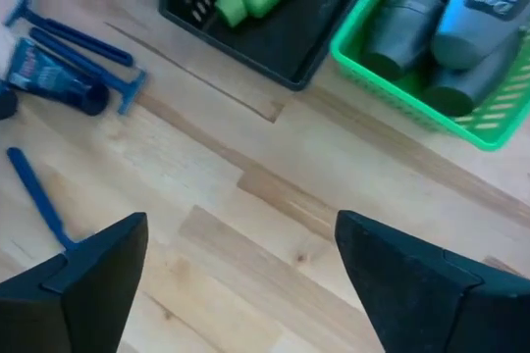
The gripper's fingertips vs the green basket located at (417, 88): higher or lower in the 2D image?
lower

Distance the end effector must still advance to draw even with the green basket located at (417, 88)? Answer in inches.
5.3 in

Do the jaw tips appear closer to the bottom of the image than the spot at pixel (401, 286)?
no

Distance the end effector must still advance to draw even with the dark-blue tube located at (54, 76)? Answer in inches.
6.8 in

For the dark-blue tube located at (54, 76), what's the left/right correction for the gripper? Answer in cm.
14.4 cm to the left

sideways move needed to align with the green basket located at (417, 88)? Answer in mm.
128 mm to the right

